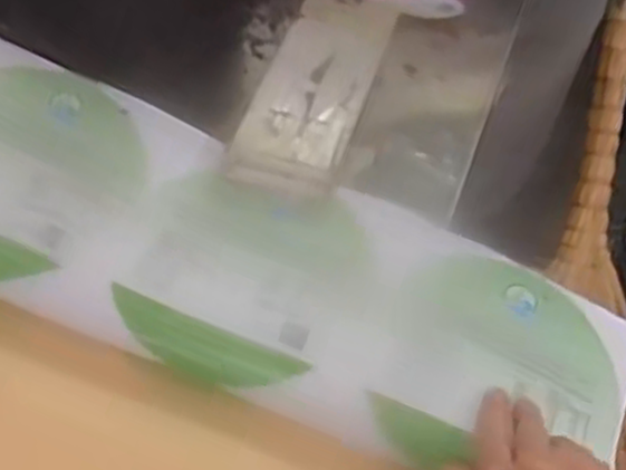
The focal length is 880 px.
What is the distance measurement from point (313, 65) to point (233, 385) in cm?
24.4

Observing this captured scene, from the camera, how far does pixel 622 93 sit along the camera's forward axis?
106.3cm

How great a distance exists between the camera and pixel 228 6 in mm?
627

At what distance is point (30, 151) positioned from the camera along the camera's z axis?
1.809ft

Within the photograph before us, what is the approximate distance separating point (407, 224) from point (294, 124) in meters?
0.099

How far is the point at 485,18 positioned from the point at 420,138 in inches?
5.63

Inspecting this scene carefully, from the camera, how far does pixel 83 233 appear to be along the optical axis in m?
0.521

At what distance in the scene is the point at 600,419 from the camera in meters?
0.502

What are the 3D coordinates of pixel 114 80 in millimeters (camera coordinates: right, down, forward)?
(-131, -101, 581)

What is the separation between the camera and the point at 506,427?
447 millimetres

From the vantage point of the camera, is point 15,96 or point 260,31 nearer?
point 15,96

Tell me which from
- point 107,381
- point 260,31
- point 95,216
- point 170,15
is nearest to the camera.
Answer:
point 107,381

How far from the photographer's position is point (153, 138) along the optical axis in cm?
56.4

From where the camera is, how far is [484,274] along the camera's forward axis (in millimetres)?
541

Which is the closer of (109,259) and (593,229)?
(109,259)

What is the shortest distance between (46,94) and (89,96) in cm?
2.8

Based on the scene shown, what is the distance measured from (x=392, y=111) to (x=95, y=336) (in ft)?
0.896

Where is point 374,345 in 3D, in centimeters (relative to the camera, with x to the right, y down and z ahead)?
(3.5, 6.3, 50.1)

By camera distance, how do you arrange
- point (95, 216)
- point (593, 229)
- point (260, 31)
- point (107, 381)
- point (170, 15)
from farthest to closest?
point (593, 229) > point (260, 31) > point (170, 15) > point (95, 216) > point (107, 381)

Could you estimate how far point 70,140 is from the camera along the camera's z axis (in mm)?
558

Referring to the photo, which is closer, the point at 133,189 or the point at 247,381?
the point at 247,381

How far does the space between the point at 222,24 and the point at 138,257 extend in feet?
0.671

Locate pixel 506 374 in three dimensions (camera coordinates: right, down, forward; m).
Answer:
(0.111, 0.081, 0.508)
